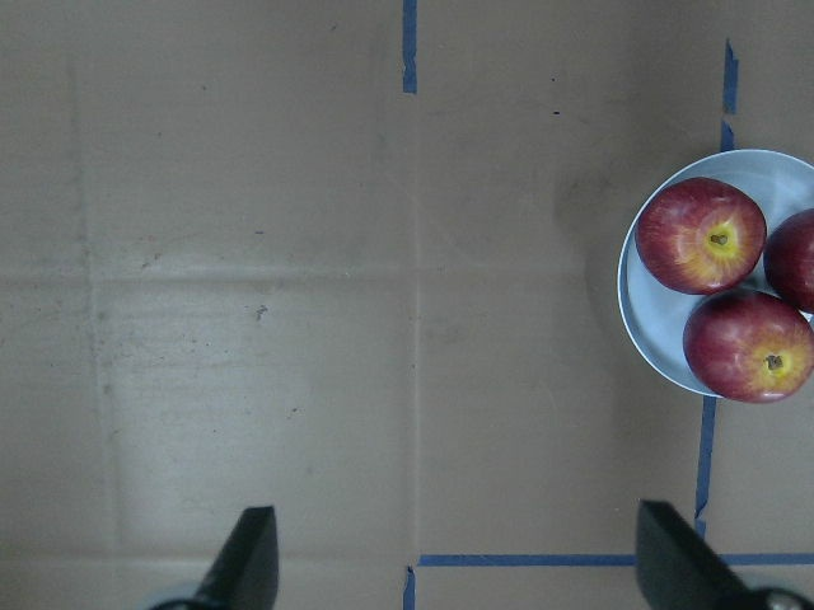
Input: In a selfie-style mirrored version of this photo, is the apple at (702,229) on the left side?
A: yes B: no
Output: A
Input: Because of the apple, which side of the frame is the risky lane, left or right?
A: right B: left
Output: A
